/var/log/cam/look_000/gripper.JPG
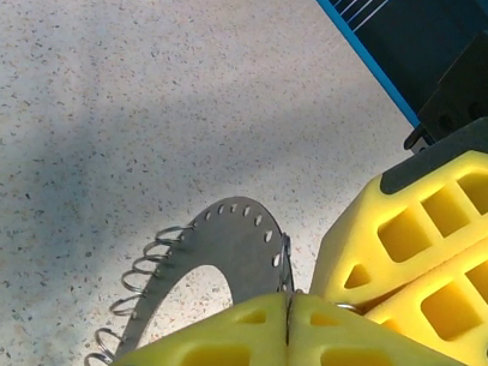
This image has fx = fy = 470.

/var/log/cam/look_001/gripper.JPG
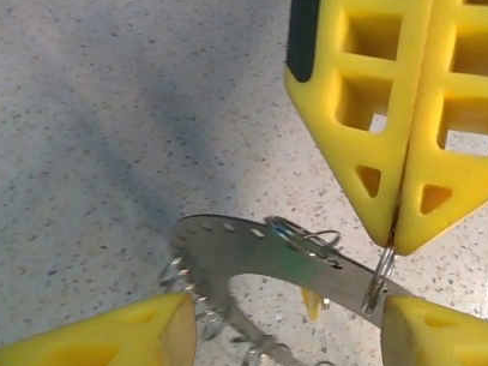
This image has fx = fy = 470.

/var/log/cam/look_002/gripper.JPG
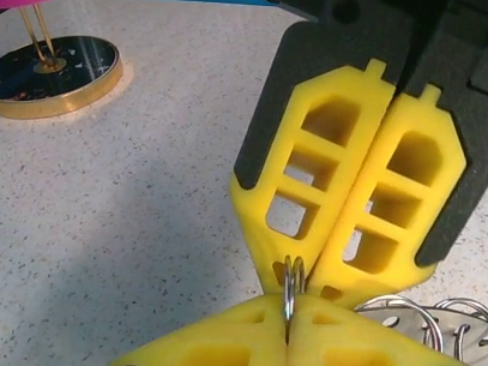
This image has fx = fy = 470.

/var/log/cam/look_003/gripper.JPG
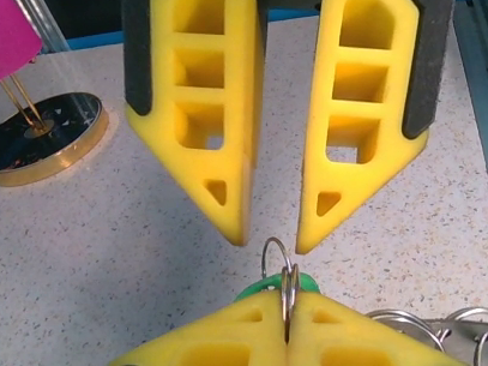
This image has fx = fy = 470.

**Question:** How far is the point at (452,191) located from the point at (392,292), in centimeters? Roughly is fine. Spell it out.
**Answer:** Ten centimetres

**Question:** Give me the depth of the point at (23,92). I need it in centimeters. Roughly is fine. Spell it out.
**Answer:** Fifty-three centimetres

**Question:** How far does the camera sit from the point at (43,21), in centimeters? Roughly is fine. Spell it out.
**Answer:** Eighty-two centimetres

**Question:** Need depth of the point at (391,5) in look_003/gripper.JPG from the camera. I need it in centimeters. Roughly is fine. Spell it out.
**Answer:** Nine centimetres

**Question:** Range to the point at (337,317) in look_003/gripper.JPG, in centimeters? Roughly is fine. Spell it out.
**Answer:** Eight centimetres

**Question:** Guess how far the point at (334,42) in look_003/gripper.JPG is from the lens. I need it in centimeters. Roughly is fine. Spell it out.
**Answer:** Nine centimetres

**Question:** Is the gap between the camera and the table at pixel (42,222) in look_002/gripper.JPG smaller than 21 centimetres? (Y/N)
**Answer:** N

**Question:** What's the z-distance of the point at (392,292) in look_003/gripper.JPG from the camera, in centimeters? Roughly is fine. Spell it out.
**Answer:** Thirty-one centimetres

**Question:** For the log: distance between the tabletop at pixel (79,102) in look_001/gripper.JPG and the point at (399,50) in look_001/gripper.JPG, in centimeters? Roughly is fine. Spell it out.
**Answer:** Thirty centimetres

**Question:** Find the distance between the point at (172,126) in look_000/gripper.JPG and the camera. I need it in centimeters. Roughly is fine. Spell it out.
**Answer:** Thirty-eight centimetres

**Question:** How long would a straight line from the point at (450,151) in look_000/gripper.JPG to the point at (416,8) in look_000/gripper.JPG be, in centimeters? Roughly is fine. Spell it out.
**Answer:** Sixty-seven centimetres

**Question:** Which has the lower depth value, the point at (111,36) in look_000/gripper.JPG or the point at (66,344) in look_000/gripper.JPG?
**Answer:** The point at (66,344) in look_000/gripper.JPG

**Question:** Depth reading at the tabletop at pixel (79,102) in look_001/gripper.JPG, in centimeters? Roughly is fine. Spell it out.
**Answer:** Thirty-three centimetres

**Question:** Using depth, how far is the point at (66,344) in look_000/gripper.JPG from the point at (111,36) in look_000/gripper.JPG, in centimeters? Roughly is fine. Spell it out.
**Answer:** Twenty-five centimetres

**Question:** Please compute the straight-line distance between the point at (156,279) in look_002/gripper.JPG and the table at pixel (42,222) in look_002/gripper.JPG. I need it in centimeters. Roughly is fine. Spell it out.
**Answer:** Twelve centimetres

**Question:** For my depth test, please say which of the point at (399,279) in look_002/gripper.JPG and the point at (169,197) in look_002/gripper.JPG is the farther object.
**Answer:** The point at (169,197) in look_002/gripper.JPG

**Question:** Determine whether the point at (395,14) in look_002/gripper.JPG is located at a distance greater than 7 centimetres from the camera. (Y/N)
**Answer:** Y

